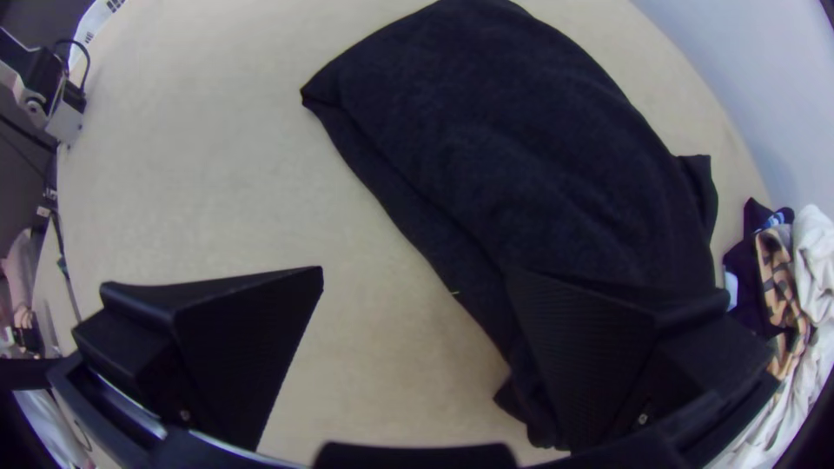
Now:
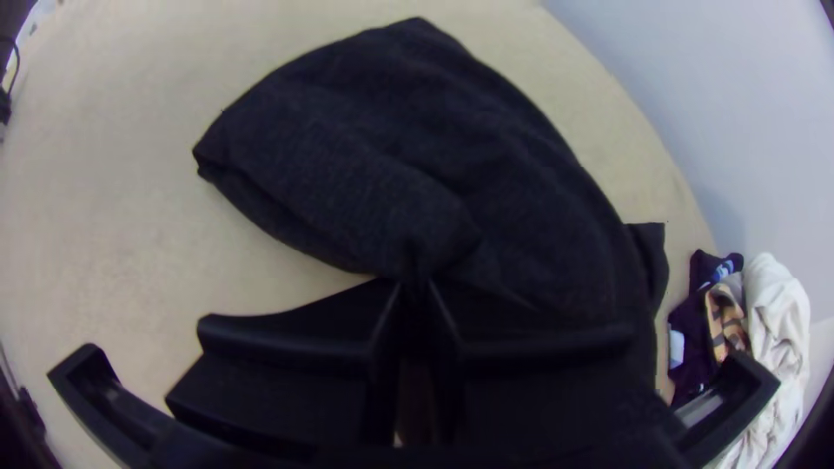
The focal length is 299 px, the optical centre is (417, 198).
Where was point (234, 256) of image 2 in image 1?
[345, 175]
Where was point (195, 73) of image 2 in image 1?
[293, 41]
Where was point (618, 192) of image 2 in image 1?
[669, 134]
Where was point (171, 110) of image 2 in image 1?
[276, 70]
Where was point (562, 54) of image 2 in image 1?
[611, 13]
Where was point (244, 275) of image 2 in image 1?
[354, 189]
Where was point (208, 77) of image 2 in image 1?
[307, 43]
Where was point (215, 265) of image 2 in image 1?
[328, 183]
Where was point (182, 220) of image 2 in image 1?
[296, 151]
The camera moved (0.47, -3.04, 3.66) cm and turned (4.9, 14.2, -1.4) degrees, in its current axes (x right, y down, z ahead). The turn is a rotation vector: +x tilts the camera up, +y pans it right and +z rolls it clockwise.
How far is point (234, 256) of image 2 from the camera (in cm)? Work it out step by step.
Match in image 1: (345, 175)
Lens distortion: too large to triangulate
Estimated depth ≈ 12.8 cm
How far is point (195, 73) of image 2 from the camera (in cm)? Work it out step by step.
Match in image 1: (293, 41)
Lens distortion: too large to triangulate
Estimated depth ≈ 15.1 cm
